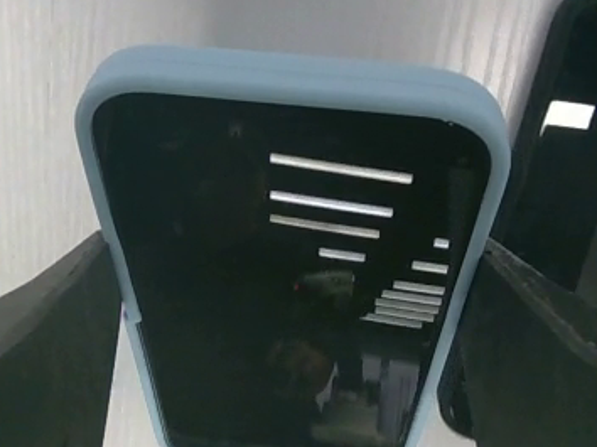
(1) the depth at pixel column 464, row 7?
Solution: about 185 mm
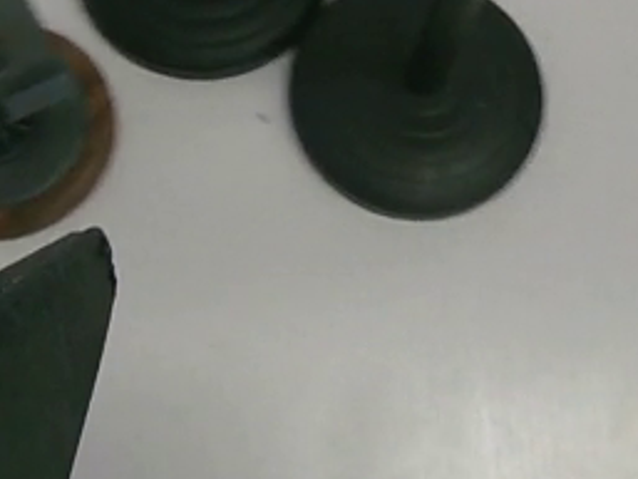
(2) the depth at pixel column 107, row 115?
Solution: about 414 mm
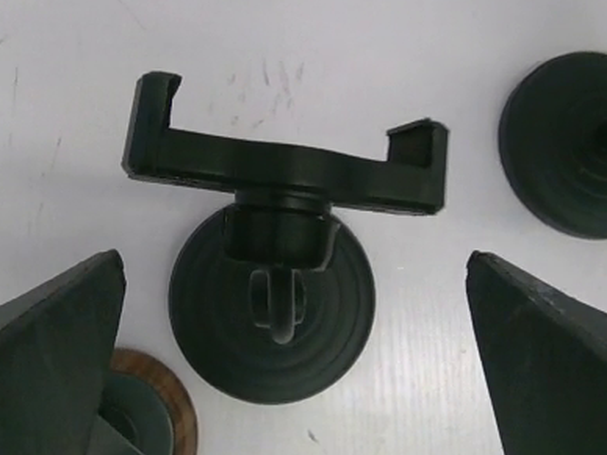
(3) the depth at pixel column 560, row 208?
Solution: about 347 mm
